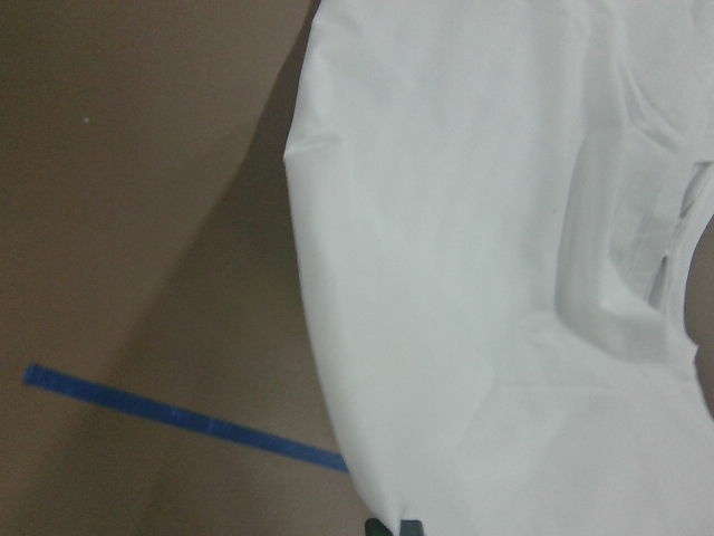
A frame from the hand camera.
> Range to the spot at 542,226?
A: 20 centimetres
B: 12 centimetres
C: 8 centimetres
D: 34 centimetres
D
> 50 centimetres — is the spot at 48,182 closer than that to the camera?
A: Yes
B: No
A
> So how far away from us is the spot at 382,498 in this picture?
A: 72 centimetres
B: 36 centimetres
C: 9 centimetres
D: 18 centimetres
D
> Which sits in front relative to the camera, the spot at 590,286 or the spot at 201,413?
A: the spot at 201,413
B: the spot at 590,286
A
> The spot at 422,94 — depth?
A: 6 centimetres
B: 29 centimetres
C: 13 centimetres
D: 63 centimetres
B
